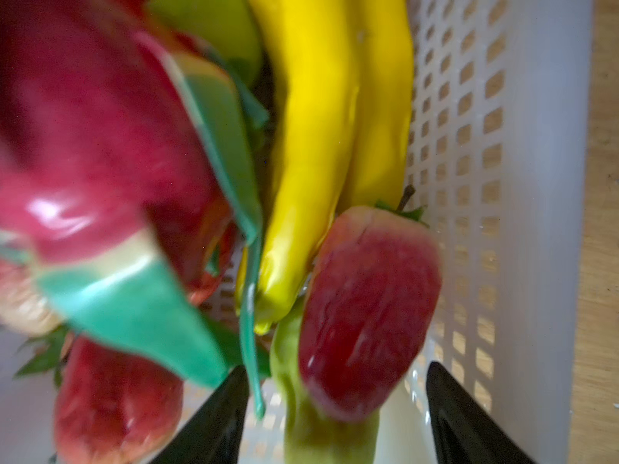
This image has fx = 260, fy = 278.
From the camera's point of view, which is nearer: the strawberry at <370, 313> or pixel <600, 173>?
the strawberry at <370, 313>
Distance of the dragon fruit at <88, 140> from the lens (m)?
roughly 0.071 metres
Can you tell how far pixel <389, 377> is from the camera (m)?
roughly 0.086 metres
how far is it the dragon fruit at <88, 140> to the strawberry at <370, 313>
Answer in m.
roughly 0.090 metres
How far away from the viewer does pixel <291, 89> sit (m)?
roughly 0.099 metres
